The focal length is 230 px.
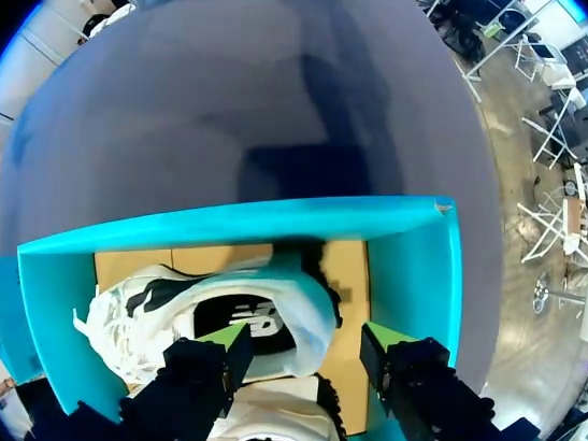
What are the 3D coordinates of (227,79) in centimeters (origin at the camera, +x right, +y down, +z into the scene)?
(-9.1, -19.0, 25.3)

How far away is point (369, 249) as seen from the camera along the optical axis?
0.719 ft

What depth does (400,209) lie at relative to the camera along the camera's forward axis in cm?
9.5

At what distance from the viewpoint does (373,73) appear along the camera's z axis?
0.836 feet

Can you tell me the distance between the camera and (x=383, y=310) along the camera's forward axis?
0.183 m

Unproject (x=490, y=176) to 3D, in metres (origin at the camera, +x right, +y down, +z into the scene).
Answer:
(0.293, -0.074, 0.243)

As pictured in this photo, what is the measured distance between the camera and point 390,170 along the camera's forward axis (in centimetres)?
24.1

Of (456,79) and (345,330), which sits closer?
(345,330)

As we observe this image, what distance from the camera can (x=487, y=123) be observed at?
0.876 ft

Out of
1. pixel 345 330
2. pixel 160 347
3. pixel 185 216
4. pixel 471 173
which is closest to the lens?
pixel 185 216

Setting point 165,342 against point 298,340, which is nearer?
point 298,340

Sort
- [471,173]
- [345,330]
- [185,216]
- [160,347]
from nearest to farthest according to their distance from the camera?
[185,216] < [160,347] < [345,330] < [471,173]

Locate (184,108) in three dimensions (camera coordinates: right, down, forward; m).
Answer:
(-0.146, -0.150, 0.249)

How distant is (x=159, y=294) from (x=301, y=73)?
293mm

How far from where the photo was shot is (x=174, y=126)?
0.247 m

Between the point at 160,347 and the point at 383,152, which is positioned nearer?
the point at 160,347

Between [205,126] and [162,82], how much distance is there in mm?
133

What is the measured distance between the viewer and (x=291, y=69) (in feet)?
0.834

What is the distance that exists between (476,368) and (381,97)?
1.430ft

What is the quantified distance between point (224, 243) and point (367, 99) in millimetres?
239

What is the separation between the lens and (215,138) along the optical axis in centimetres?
24.4

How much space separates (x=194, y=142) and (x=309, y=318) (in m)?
0.235

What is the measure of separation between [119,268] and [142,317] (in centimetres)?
13.7
